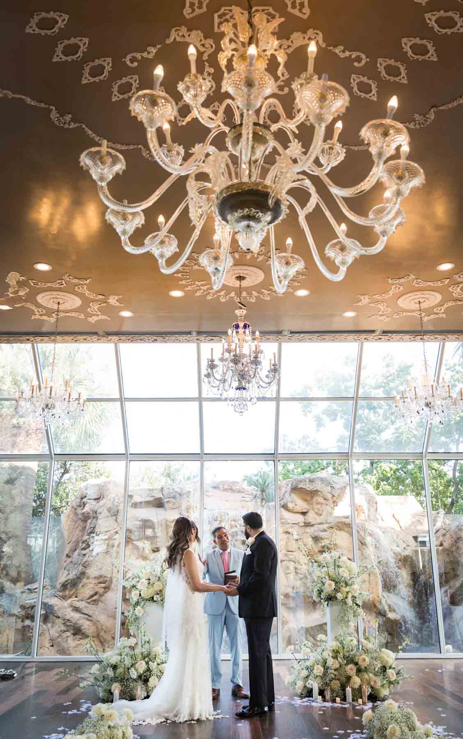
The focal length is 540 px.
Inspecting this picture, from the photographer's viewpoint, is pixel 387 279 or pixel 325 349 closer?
pixel 387 279

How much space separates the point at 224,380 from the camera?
5.71 m

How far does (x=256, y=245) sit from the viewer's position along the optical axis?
8.85 ft

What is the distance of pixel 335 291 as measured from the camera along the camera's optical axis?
596 centimetres

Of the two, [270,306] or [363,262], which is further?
[270,306]

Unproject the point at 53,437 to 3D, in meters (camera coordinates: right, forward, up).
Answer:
(-2.95, 8.93, -1.13)

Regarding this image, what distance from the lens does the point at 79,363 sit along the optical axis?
28.5 ft

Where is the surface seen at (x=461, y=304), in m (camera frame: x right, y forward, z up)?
(2.76, 6.45, 0.78)

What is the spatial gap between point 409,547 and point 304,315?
4.43 metres

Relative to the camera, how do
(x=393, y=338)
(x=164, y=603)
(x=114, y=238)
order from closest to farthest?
(x=114, y=238)
(x=164, y=603)
(x=393, y=338)

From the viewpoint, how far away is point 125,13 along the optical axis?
2.69m

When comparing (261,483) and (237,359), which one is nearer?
(237,359)

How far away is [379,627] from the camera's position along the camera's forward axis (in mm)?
8234

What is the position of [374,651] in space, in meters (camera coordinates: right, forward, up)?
(1.48, 5.55, -2.91)

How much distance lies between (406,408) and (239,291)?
2.63m

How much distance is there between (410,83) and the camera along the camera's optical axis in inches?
123

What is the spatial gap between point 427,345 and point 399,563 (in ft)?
11.5

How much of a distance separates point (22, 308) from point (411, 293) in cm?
460

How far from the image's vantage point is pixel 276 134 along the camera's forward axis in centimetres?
355

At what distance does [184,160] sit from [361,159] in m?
1.26

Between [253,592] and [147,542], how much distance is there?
3857 mm

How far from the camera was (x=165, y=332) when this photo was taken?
7.52 m

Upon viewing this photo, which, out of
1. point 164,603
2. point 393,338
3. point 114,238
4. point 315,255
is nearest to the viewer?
point 315,255
